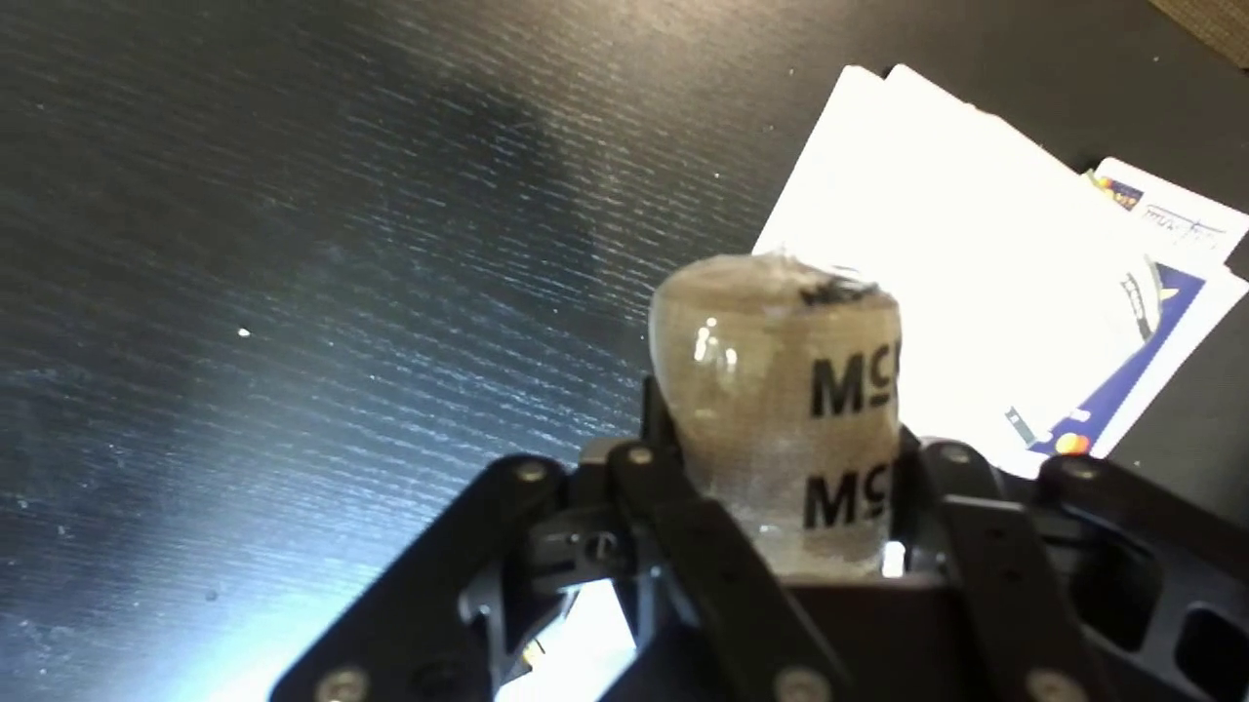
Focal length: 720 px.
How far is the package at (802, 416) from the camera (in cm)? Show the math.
Actual size ≈ 4.4 cm
Edges: (668, 418), (898, 415)
Apparent size = √((898 − 668)² + (418 − 415)²) = 230 px
Depth = focal length × actual size / apparent size = 720 × 4.4 / 230 = 13.8 cm
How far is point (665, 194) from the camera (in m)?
0.263
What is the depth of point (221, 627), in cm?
31.5
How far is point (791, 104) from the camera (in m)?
0.256
